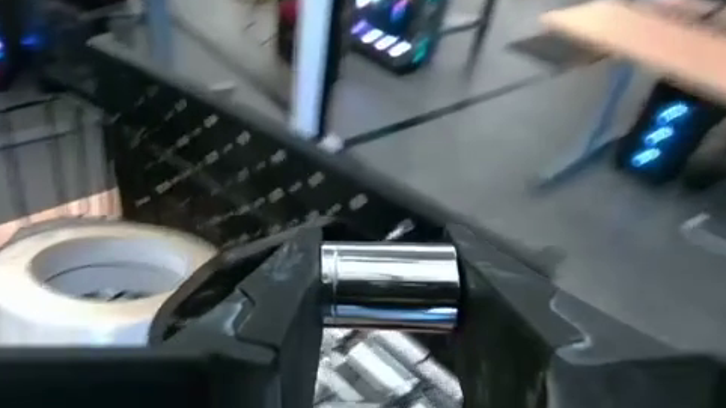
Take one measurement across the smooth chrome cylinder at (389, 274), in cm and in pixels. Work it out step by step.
True span ~ 1.6 cm
Endpoints: (388, 329), (391, 243)
Span in the image = sqrt((391 - 388)**2 + (329 - 243)**2) = 86 px
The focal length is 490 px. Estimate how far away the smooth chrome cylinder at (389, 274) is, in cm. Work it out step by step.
Depth = focal length * true span / span in the image = 490 * 1.6 / 86 = 9.1 cm
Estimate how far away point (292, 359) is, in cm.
6.7
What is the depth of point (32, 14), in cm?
209.1
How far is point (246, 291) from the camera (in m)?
0.075
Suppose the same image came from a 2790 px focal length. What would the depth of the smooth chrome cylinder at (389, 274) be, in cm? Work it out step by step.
Depth = focal length * true span / span in the image = 2790 * 1.6 / 86 = 51.9 cm
